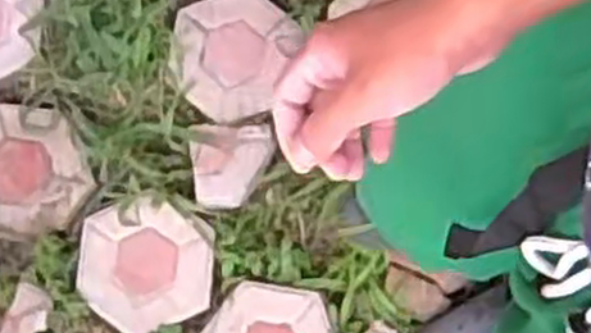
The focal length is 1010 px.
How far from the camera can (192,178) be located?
150.3cm

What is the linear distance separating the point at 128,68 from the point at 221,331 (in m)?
0.420

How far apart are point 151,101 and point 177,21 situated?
0.133 meters

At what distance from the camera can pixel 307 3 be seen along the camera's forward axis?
154.4 centimetres

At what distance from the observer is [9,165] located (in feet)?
4.885

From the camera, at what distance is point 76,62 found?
5.015ft

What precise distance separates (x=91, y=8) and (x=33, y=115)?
7.42 inches

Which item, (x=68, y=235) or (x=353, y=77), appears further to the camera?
(x=68, y=235)

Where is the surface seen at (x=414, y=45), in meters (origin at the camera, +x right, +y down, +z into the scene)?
(0.058, -0.059, 0.490)

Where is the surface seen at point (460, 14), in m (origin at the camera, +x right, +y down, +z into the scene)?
(0.079, -0.073, 0.485)

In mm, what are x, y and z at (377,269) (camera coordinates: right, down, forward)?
(119, 149, 1463)

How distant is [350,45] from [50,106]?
1.083 meters

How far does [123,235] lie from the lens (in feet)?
4.887

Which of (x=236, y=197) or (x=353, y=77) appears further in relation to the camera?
(x=236, y=197)

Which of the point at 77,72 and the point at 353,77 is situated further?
the point at 77,72

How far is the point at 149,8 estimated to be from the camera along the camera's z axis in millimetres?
1547

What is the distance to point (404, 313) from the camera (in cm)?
145.1

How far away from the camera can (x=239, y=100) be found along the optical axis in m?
1.509

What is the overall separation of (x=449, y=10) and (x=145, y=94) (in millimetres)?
1085

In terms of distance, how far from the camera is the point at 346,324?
1445mm

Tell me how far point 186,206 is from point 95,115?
0.196 meters
